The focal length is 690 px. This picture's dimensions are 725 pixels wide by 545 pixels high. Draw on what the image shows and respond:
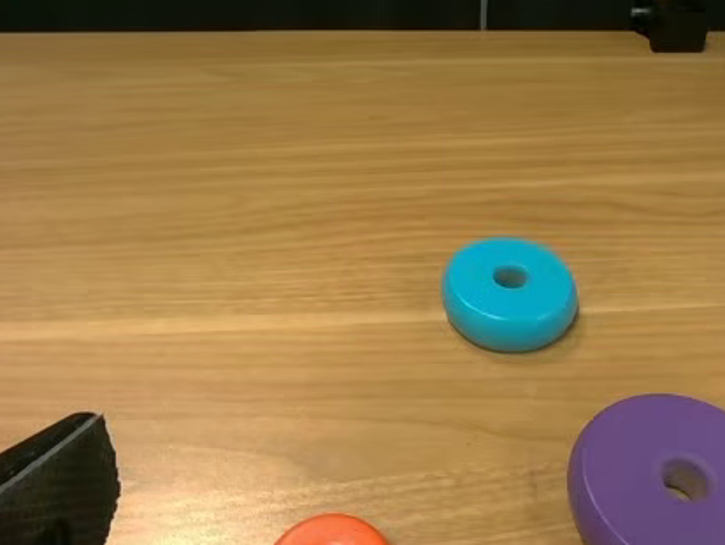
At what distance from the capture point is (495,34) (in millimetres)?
578

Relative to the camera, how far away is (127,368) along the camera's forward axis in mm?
303

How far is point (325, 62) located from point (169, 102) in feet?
0.411

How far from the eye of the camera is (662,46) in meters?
0.544

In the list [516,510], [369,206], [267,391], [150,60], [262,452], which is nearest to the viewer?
[516,510]

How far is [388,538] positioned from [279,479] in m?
0.046

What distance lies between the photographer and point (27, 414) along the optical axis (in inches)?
11.29

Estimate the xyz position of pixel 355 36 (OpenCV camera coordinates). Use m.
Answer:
(-0.006, -0.202, 0.578)

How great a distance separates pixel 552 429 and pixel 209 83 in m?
0.366

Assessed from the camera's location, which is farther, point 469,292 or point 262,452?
point 469,292

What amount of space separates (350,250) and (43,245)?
0.158 metres

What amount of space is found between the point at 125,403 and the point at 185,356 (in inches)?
1.22

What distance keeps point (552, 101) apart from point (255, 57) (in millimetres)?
237

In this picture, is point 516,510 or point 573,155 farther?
point 573,155

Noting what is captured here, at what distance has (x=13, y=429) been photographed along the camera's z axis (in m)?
0.281

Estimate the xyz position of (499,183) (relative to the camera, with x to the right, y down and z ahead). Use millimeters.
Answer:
(82, -53, 402)

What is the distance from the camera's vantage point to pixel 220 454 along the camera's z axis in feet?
0.879

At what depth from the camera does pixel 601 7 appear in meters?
0.632

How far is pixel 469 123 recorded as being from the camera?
0.458m

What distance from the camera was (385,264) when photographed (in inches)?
13.76

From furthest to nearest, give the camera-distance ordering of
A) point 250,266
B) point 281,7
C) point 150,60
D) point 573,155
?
point 281,7 > point 150,60 > point 573,155 > point 250,266

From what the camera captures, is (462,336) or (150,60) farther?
(150,60)

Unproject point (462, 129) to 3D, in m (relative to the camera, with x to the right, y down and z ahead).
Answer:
(0.067, -0.096, 0.454)
